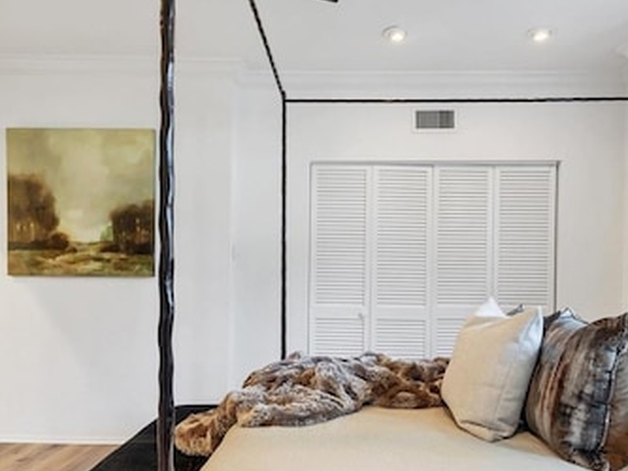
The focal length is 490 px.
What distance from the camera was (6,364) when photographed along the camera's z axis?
3546mm

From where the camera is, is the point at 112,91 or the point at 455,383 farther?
the point at 112,91

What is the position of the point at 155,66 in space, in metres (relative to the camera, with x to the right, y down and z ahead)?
(-1.13, -1.19, 3.73)

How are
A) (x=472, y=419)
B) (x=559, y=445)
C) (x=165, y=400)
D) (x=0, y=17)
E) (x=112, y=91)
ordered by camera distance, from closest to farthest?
(x=165, y=400)
(x=559, y=445)
(x=472, y=419)
(x=0, y=17)
(x=112, y=91)

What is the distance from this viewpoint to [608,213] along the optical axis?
3.57 meters

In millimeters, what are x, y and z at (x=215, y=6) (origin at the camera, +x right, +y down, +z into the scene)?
(-545, -1274, 2951)

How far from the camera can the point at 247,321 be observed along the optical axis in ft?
11.9

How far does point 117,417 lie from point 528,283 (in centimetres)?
313

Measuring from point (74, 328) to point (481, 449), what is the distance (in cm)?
311

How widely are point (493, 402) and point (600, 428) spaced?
1.06ft

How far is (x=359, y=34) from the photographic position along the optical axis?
10.4ft

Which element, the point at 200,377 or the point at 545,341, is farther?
the point at 200,377

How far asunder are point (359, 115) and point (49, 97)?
2.21 meters

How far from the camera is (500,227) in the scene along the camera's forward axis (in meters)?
3.60

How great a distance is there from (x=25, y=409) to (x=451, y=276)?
127 inches

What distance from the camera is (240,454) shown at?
1316 millimetres

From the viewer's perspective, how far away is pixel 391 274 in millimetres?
3615

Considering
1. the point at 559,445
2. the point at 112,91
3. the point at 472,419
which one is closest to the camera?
the point at 559,445

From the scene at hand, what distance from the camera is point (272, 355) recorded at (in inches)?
141

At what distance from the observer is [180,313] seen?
11.4 ft

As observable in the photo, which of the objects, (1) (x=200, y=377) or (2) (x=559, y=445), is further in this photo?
(1) (x=200, y=377)

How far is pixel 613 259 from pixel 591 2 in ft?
5.85

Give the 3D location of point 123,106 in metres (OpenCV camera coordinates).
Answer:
(-1.34, -0.89, 3.67)
